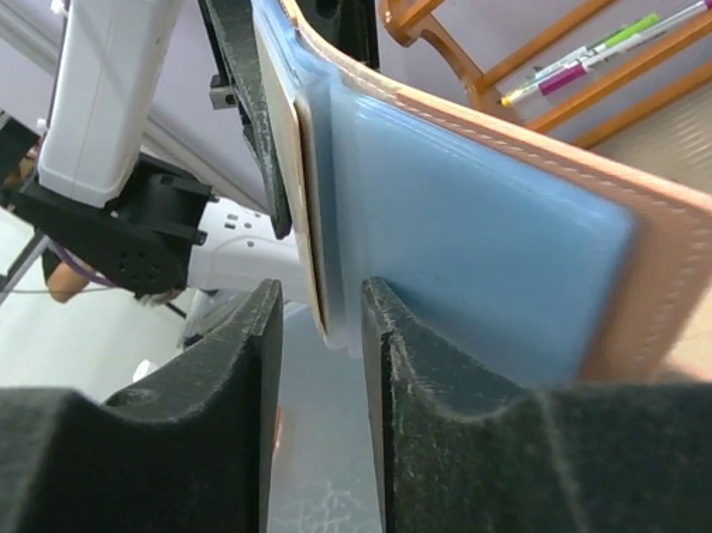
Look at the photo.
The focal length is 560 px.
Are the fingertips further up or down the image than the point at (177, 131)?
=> down
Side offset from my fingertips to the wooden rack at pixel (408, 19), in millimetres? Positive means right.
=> 72
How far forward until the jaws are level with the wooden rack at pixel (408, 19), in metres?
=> 0.348
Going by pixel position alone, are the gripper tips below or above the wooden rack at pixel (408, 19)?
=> below
